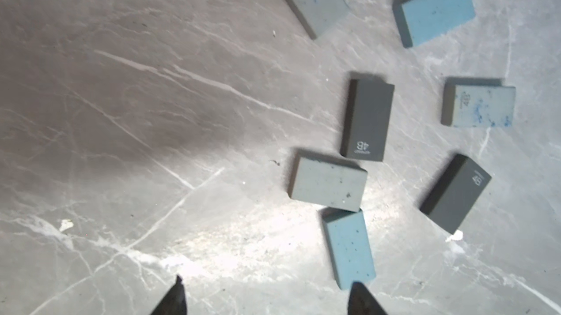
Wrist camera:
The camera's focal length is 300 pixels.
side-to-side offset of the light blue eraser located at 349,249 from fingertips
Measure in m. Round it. right by 0.05 metres
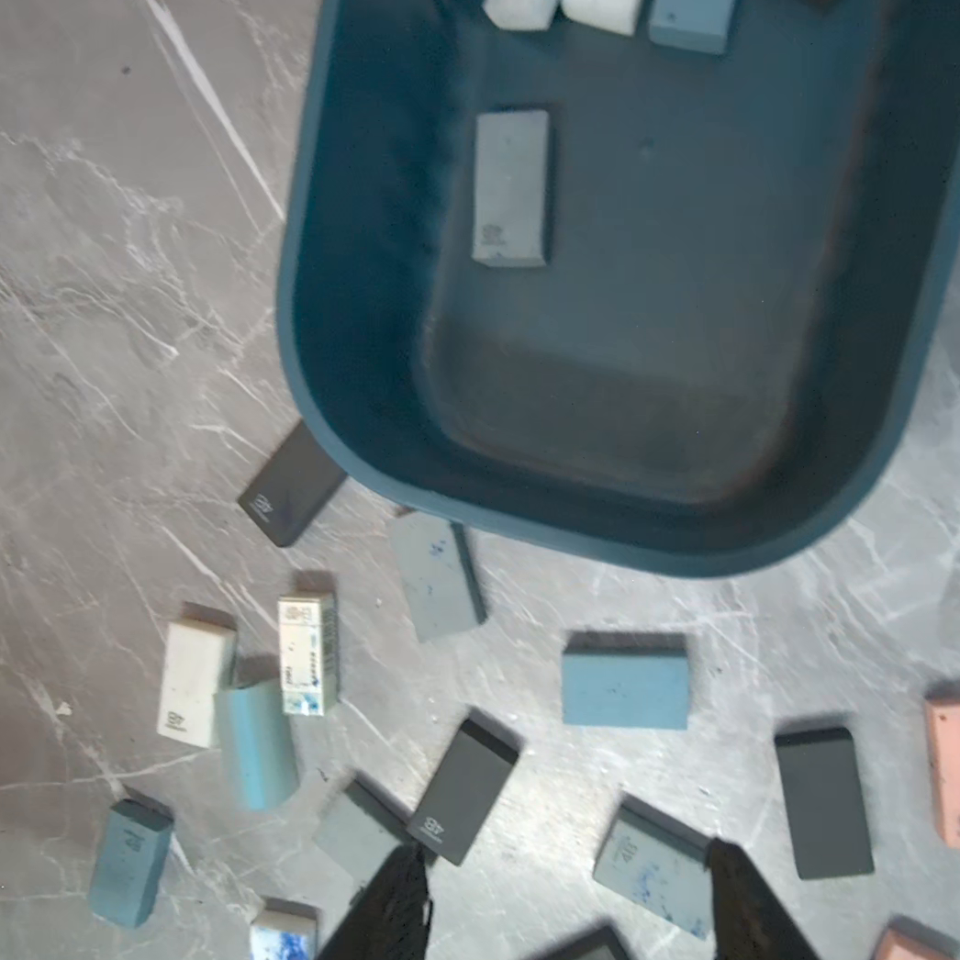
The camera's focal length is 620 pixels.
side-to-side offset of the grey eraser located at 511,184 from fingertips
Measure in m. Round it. left by 0.02 metres
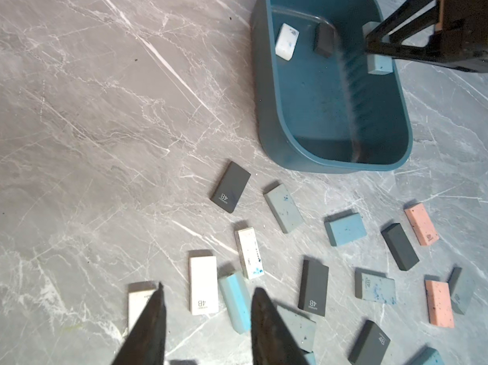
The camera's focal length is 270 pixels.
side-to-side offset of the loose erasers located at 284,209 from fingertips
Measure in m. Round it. right by 0.08 metres
